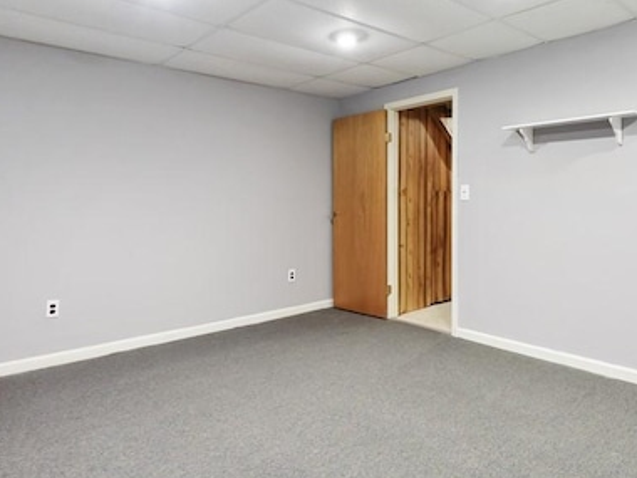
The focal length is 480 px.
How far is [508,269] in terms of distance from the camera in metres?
3.62

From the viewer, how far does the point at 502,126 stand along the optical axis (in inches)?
142

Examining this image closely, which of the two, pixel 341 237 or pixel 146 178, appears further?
pixel 341 237

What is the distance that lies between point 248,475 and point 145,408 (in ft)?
3.38

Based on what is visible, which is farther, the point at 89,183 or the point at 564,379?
the point at 89,183

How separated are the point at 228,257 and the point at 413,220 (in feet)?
6.25

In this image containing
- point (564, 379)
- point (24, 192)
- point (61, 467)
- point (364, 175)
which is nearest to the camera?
point (61, 467)

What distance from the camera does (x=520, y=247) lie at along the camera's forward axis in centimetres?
353

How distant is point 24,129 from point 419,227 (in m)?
3.51

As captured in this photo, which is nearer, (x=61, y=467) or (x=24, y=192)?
(x=61, y=467)

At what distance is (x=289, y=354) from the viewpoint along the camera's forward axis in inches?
146

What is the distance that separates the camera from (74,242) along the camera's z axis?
378cm

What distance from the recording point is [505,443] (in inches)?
87.6

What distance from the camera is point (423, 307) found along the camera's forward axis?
203 inches

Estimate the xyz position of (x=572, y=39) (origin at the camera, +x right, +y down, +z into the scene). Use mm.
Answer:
(1764, -1381, 3143)

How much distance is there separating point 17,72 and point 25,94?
144 millimetres

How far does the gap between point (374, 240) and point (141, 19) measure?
108 inches

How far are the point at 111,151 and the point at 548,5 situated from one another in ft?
10.7

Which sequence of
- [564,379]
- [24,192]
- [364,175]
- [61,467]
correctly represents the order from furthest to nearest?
[364,175] → [24,192] → [564,379] → [61,467]

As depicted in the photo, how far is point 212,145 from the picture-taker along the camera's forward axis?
14.4 ft

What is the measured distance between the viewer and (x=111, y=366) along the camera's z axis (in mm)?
3619

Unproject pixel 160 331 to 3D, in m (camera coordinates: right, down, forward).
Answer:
(-1.31, 0.78, 4.18)

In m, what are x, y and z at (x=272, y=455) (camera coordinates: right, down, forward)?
(-0.21, 1.02, 2.25)
